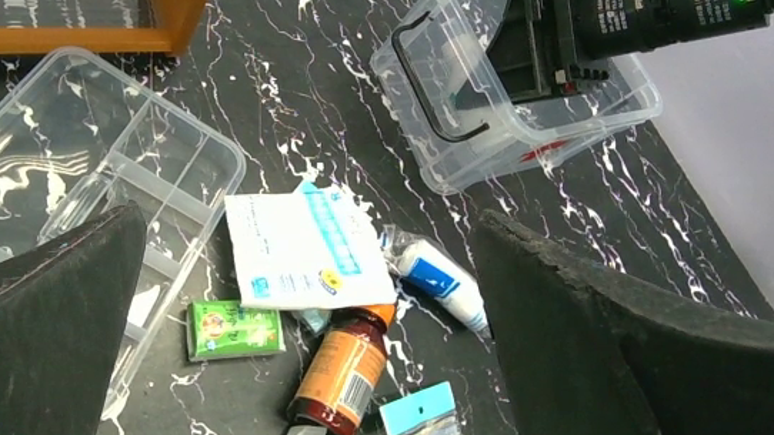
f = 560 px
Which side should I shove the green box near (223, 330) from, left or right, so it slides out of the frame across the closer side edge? right
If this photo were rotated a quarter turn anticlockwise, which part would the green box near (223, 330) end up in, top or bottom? bottom
